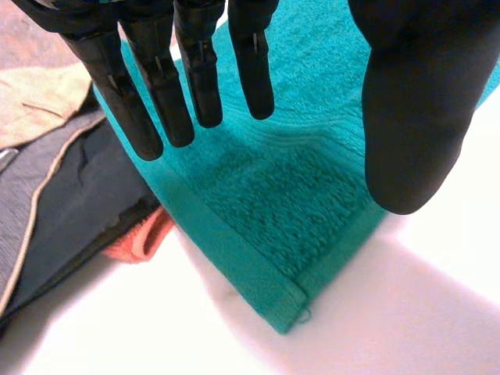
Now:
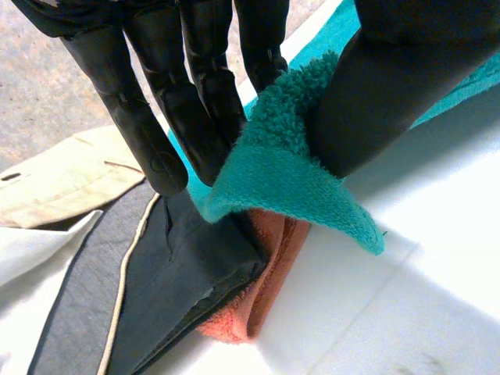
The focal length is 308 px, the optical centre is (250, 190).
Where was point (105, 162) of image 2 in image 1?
[23, 104]
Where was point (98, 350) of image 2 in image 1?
[8, 269]
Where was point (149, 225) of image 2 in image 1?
[63, 164]
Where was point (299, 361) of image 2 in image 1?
[184, 272]
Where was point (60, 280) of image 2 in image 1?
out of view
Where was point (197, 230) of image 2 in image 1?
[107, 166]
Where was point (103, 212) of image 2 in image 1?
[18, 151]
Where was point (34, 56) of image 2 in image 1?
out of view
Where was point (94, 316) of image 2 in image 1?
[4, 241]
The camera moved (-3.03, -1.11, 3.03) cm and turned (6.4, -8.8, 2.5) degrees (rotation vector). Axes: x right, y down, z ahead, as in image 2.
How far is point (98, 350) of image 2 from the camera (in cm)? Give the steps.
Same point in image 1: (8, 269)
Lens distortion: small
Without the rotation = (8, 269) rotated by (-6.4, 8.8, -2.5) degrees = (74, 306)
Parallax in y = 306 - 350 = -44 px
Pixels from centre = 306 - 190 = 116 px
Depth = (focal length * move down - pixels from centre * move ahead) / parallax = (308 * (-1.11) - 116 * 3.03) / (-44) = (-341.88 - 351.48) / (-44) = -693.36 / (-44) = 15.8 cm
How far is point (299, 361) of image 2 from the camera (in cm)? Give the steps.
Same point in image 1: (184, 272)
Lens distortion: small
Without the rotation = (184, 272) rotated by (-6.4, 8.8, -2.5) degrees = (235, 310)
Parallax in x = 235 - 299 = -64 px
Pixels from centre = 235 - 250 = -15 px
Depth = (focal length * move right - pixels from centre * move ahead) / parallax = (308 * (-3.03) - (-15) * 3.03) / (-64) = (-933.24 - (-45.45)) / (-64) = -887.79 / (-64) = 13.9 cm
